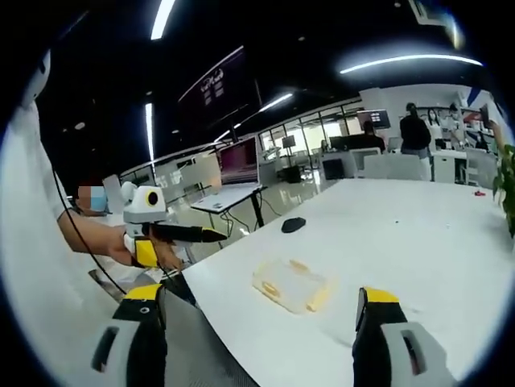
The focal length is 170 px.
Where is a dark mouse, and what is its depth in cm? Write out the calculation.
Position in the image: (292, 225)
Opposite edges: (281, 228), (305, 220)
Size in the image = sqrt((305 - 281)**2 + (228 - 220)**2) = 25 px
True size ~ 10.0 cm
Depth = focal length * true size / size in the image = 170 * 10.0 / 25 = 68.0 cm
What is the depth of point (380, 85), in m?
2.910
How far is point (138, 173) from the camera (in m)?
4.950
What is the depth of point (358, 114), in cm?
231.5
